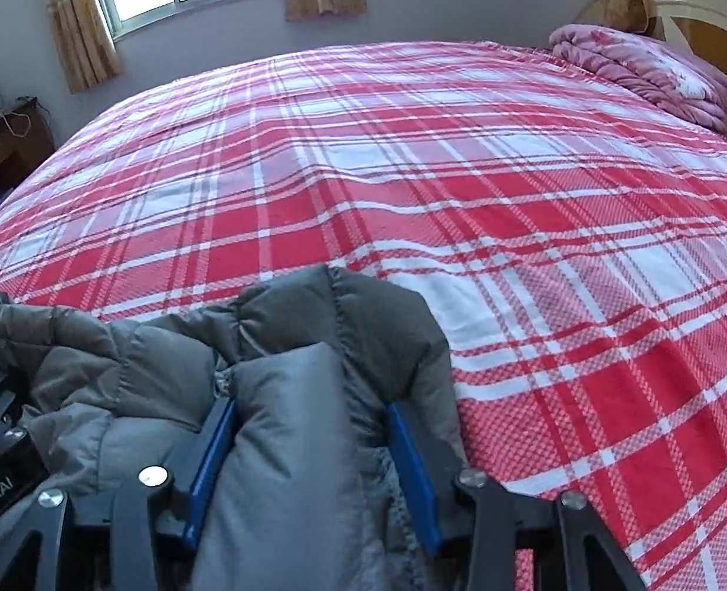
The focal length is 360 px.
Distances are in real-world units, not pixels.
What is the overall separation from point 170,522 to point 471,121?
1.288ft

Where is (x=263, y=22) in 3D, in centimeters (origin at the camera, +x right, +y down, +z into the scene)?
(-43.7, -140.8, 142.4)

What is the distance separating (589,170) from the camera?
26.9cm

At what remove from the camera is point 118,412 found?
10.7 centimetres

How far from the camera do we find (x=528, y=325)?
0.514ft

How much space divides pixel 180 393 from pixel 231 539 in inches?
2.56

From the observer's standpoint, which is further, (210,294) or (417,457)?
(210,294)

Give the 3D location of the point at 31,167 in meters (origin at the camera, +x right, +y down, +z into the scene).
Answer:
(-1.705, -0.745, 1.238)

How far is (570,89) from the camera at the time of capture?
511mm

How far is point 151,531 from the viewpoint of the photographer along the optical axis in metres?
0.052

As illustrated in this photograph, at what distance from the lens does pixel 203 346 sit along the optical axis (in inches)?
5.14

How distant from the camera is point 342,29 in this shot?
1516 millimetres

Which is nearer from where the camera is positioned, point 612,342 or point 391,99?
point 612,342

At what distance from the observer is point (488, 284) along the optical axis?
0.574ft

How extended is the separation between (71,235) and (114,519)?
0.964ft

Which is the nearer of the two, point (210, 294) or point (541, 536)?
point (541, 536)

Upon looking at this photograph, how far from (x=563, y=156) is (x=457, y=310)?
9.25 inches

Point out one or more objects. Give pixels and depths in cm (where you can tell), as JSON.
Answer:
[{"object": "pink folded quilt", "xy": [644, 73]}, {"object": "headboard", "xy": [721, 20]}, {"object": "jacket", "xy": [296, 505], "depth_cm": 7.8}]
